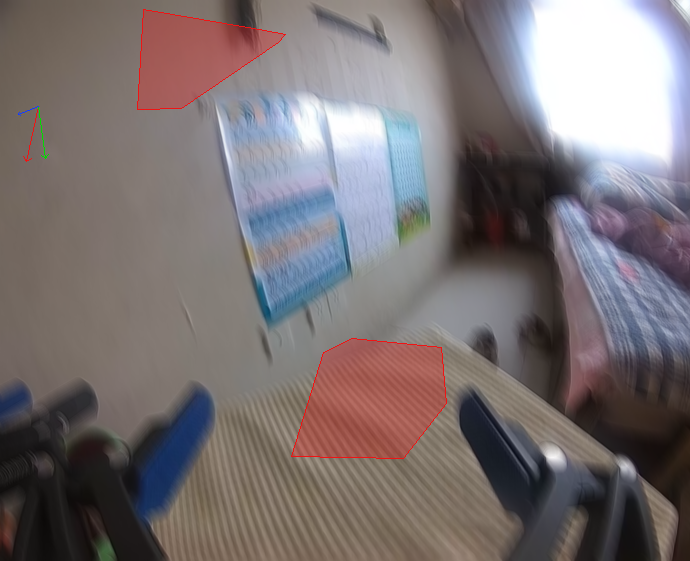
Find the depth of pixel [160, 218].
51 cm
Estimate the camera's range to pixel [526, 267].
182 cm
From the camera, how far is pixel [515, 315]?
133 cm
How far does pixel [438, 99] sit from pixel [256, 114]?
152 cm
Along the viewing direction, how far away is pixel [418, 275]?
157 cm
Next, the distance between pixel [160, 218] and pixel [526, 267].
208 cm
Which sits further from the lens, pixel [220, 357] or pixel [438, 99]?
Pixel [438, 99]
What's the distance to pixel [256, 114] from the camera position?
65 cm
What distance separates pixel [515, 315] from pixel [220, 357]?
132 cm
